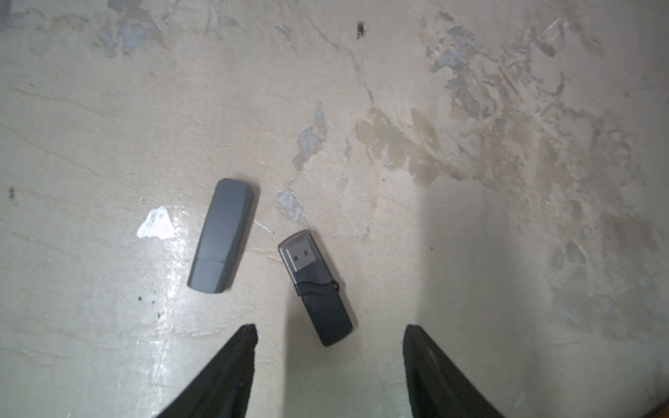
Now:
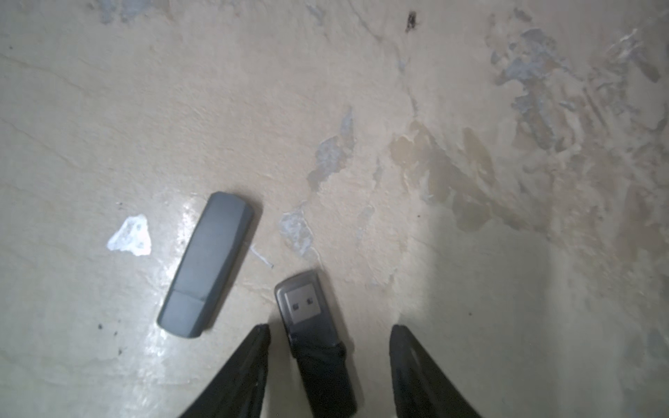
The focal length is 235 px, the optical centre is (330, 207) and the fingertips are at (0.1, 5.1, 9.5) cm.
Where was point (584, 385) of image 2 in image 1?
[522, 289]
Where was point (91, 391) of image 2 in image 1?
[139, 349]
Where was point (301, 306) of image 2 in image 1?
[300, 257]
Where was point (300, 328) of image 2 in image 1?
[301, 274]
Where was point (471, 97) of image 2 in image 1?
[413, 83]
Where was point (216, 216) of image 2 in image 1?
[224, 198]
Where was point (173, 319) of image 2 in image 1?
[200, 281]
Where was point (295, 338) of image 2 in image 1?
[299, 281]
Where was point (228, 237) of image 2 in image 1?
[236, 213]
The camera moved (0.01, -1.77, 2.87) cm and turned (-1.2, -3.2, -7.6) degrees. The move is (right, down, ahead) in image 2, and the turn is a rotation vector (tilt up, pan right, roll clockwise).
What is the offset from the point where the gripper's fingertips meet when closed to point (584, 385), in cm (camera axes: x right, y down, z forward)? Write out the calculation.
In image 1: (522, 289)
Lens distortion: small
Without the rotation = (522, 289) rotated by (1.2, 3.2, 7.6) degrees = (530, 314)
Disparity in y = 314 - 385 = -71 px
Pixels from centre = 314 - 207 = 107 px
Depth = (focal length * move down - pixels from centre * move ahead) / disparity = (235 * (-1.77) - 107 * 2.87) / (-71) = (-415.95 - 307.09) / (-71) = -723.04 / (-71) = 10.2 cm
Right of the camera ~ 11.1 cm
Down from the camera ~ 7.3 cm
Offset = (right, down, depth) - fingertips = (11.1, 7.3, 10.2) - (0.1, 5.1, 9.5) = (11.0, 2.2, 0.7) cm
Between the fingers? no
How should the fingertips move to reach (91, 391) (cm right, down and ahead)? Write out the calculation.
In image 1: (139, 349)
Lens distortion: small
Without the rotation = (139, 349) rotated by (1.2, 3.2, 7.6) degrees = (146, 312)
Disparity in y = 312 - 391 = -79 px
Pixels from centre = 312 - 207 = 105 px
Depth = (focal length * move down - pixels from centre * move ahead) / disparity = (235 * (-1.77) - 105 * 2.87) / (-79) = (-415.95 - 301.35) / (-79) = -717.3 / (-79) = 9.1 cm
Right of the camera ~ -9.3 cm
Down from the camera ~ 6.7 cm
Offset = (right, down, depth) - fingertips = (-9.3, 6.7, 9.1) - (0.1, 5.1, 9.5) = (-9.4, 1.6, -0.4) cm
Between the fingers? no
